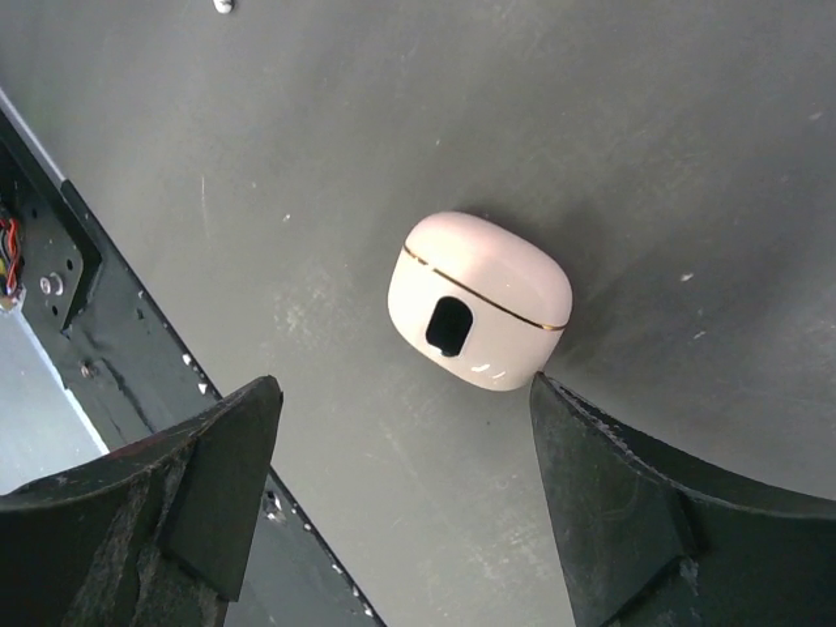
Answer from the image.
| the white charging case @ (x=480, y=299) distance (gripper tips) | 3.4 centimetres |
